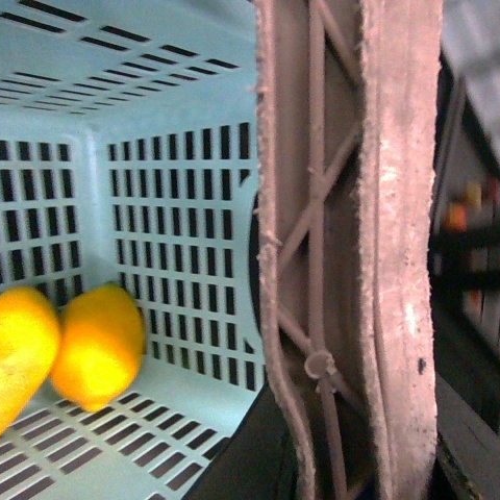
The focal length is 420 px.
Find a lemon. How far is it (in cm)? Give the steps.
Location: (98, 359)
Edge pixels: (87, 411), (112, 284)
Size in pixels = sqrt((112 - 87)**2 + (411 - 284)**2) = 129 px
Real size ~ 9.7 cm
Depth = focal length * real size / size in pixels = 420 * 9.7 / 129 = 31.6 cm
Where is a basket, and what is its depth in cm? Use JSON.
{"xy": [117, 164], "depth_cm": 32.4}
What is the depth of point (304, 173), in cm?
7.1
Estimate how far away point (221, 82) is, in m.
0.245
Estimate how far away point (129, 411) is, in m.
0.312
